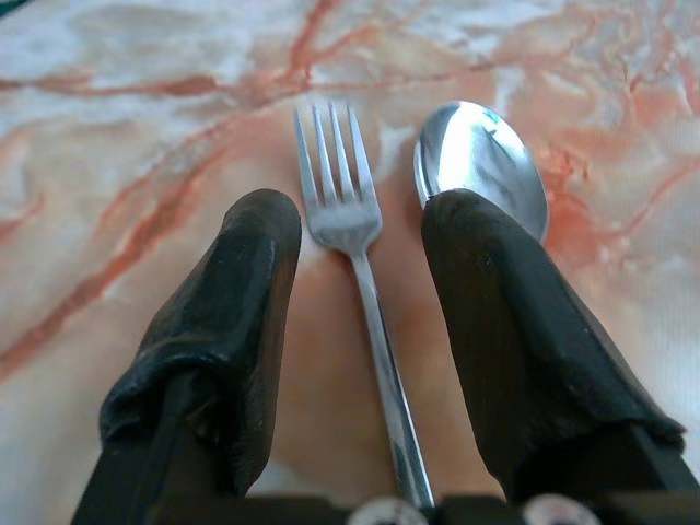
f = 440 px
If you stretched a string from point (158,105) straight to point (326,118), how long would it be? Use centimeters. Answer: roughly 6.7 cm
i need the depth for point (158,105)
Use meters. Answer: roughly 0.172 m
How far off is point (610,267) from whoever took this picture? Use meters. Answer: roughly 0.129 m
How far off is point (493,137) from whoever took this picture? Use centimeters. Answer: roughly 13.6 cm
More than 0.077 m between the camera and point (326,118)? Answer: yes
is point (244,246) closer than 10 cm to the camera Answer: yes
